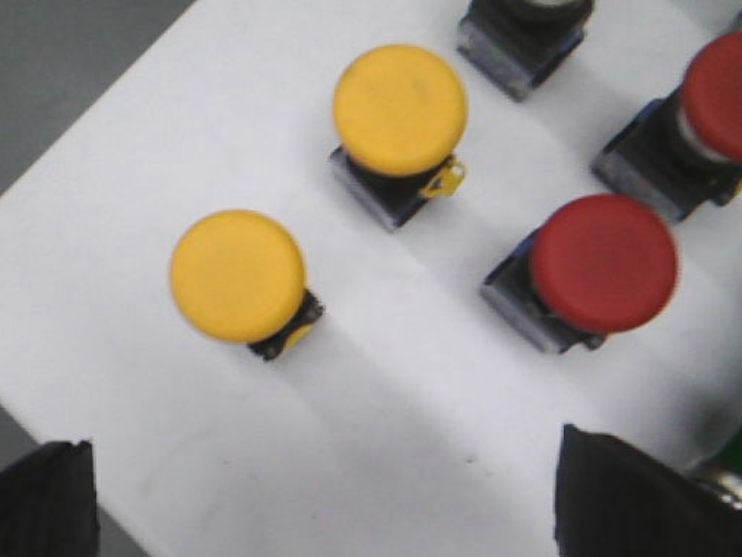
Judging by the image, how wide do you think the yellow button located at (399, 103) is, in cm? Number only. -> 3.7
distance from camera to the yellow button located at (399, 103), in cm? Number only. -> 20.0
